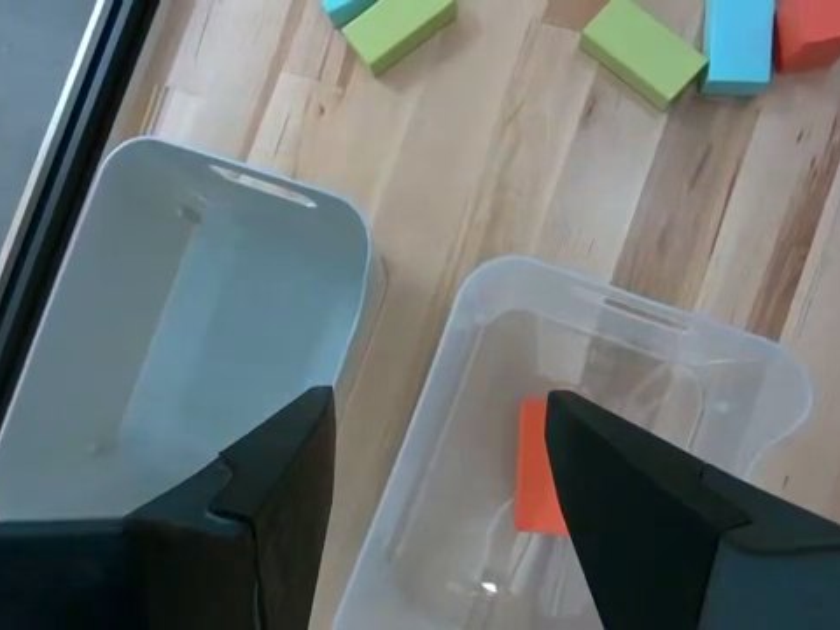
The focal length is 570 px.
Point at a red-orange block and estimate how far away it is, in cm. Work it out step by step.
Pixel: (539, 518)
Edges: (541, 399), (541, 532)
Size in pixels = 532 - 399 = 133 px
Physical size ≈ 6.1 cm
Depth = focal length · physical size / size in pixels = 570 · 6.1 / 133 = 26.1 cm
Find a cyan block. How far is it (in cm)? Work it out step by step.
Pixel: (749, 34)
Edges: (706, 46), (772, 49)
Size in pixels = √((772 - 706)² + (49 - 46)²) = 66 px
Physical size ≈ 3.2 cm
Depth = focal length · physical size / size in pixels = 570 · 3.2 / 66 = 27.6 cm
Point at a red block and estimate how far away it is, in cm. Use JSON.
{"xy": [819, 25], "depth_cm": 27.0}
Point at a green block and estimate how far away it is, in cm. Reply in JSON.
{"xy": [634, 44], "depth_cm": 29.8}
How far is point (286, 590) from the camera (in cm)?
7.4
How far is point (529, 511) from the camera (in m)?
0.265
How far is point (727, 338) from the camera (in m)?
0.230
